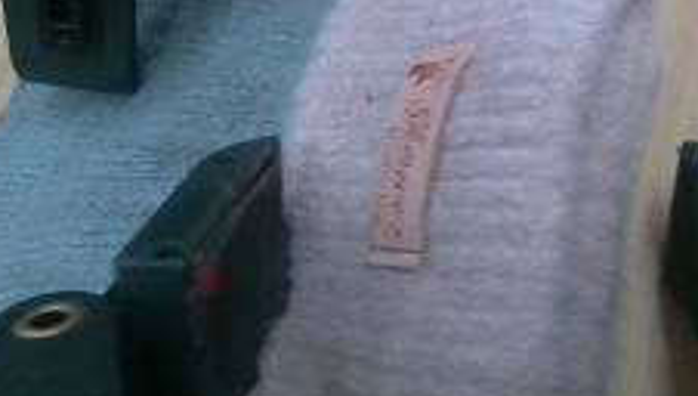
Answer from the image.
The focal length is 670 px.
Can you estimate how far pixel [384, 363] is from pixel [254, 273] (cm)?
2.8 centimetres.

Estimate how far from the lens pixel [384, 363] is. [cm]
10.3 centimetres.

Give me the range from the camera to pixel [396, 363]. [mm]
102 millimetres.

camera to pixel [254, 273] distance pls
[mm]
87 millimetres.

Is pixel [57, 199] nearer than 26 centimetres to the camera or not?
Yep.

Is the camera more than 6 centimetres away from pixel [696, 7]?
Yep.

